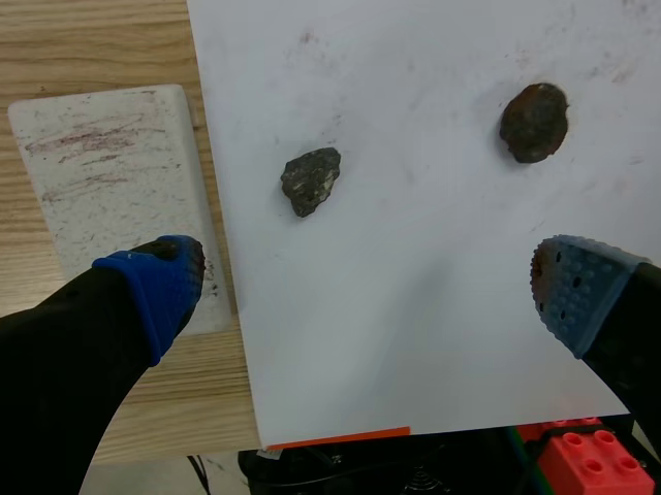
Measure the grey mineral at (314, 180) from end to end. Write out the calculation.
Physical size: about 2.2 cm
Edge pixels: (286, 194), (339, 168)
Apparent size = sqrt((339 - 286)^2 + (194 - 168)^2) = 59 px
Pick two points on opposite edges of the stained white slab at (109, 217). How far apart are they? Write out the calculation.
Physical size: about 6.1 cm
Edge pixels: (50, 230), (205, 197)
Apparent size = sqrt((205 - 50)^2 + (230 - 197)^2) = 158 px
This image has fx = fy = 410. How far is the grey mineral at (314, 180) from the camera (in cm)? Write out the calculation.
Distance = focal length * physical size / apparent size = 410 * 2.2 / 59 = 15.3 cm
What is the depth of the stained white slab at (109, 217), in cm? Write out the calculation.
Distance = focal length * physical size / apparent size = 410 * 6.1 / 158 = 15.8 cm
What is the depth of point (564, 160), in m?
0.167
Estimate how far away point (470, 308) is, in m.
0.188
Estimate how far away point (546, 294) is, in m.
0.102
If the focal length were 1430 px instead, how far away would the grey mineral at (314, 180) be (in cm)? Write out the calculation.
Distance = focal length * physical size / apparent size = 1430 * 2.2 / 59 = 53.3 cm
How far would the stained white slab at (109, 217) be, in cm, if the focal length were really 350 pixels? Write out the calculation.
Distance = focal length * physical size / apparent size = 350 * 6.1 / 158 = 13.5 cm
